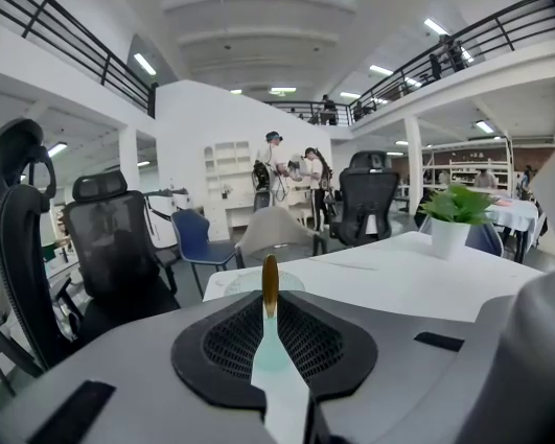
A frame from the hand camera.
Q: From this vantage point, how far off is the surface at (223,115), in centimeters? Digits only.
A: 272.9
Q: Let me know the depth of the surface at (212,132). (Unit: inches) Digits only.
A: 108.0
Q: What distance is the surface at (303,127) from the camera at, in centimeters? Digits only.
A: 315.6
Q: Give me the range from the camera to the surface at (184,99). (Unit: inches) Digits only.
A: 98.6
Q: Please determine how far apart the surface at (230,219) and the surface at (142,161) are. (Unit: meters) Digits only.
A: 3.560
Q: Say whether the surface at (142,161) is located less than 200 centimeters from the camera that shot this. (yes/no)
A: no
